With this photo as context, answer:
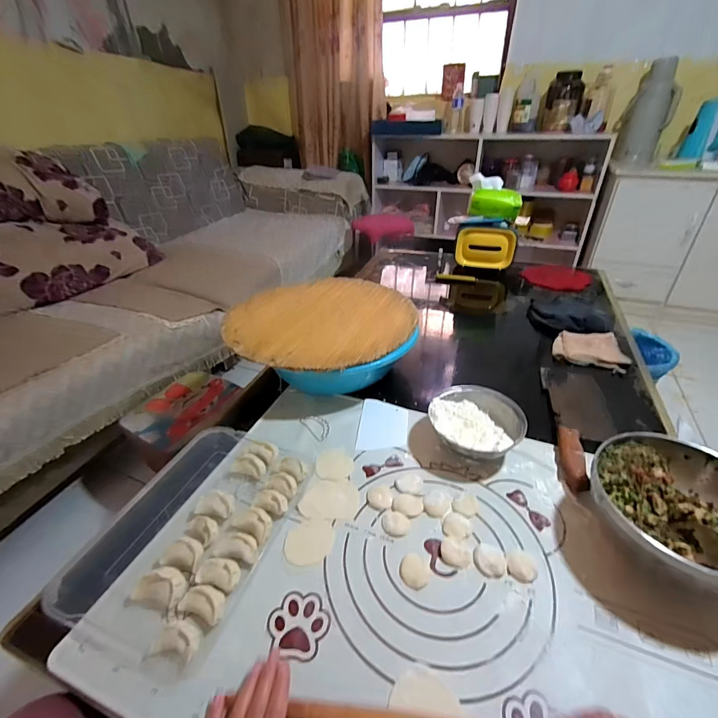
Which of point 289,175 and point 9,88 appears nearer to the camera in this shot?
point 9,88

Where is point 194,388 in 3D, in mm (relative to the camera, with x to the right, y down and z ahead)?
(-498, 91, 1134)

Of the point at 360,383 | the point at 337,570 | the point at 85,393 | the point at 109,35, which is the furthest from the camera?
the point at 109,35

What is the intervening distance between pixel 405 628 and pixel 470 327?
1.234 meters

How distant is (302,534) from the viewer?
1.686 feet

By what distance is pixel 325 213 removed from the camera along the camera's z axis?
7.734ft

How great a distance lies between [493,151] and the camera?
2501 mm

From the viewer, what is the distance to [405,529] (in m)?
0.513

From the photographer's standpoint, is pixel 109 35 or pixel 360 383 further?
pixel 109 35

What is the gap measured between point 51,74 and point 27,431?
1626 mm

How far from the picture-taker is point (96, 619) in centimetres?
43.4

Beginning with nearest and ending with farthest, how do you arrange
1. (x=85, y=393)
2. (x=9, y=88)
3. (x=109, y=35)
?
(x=85, y=393)
(x=9, y=88)
(x=109, y=35)

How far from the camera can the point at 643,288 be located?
2.327m

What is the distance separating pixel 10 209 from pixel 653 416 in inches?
73.19

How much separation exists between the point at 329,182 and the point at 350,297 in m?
1.666

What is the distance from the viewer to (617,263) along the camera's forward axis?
7.476 feet

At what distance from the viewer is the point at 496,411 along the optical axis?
65.2 centimetres

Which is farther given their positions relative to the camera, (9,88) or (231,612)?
(9,88)

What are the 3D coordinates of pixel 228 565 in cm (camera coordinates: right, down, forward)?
(-15.9, 25.1, 45.6)

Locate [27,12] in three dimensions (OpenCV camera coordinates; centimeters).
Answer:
(-125.9, -131.4, 142.0)

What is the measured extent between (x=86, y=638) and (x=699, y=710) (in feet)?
2.062

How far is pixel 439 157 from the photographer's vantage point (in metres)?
2.468

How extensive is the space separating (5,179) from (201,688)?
154.4cm
